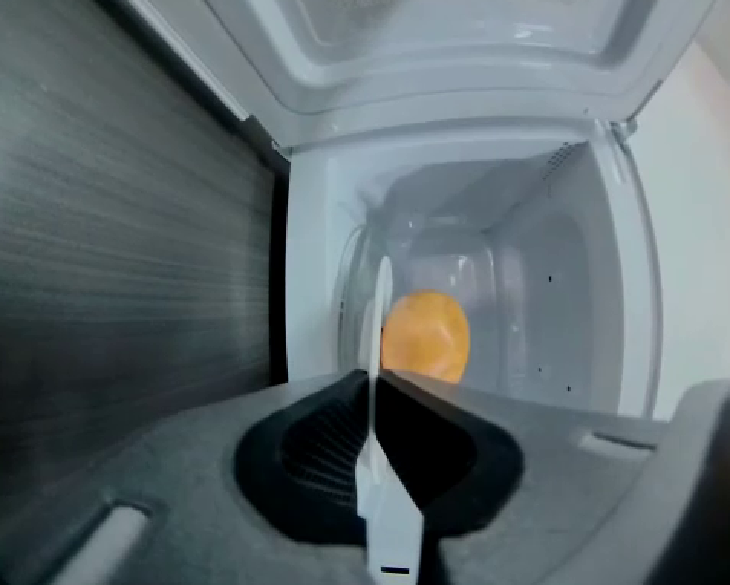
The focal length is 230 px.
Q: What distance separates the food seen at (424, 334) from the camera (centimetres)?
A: The depth is 14.2cm.
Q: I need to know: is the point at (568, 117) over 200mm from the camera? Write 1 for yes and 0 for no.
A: 0
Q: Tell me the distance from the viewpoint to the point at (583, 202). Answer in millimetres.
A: About 115mm from the camera.
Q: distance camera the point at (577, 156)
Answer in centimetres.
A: That's 10.6cm.
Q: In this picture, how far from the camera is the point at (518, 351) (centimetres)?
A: Approximately 29.9cm.
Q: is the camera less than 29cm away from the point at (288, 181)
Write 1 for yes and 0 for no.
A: 1
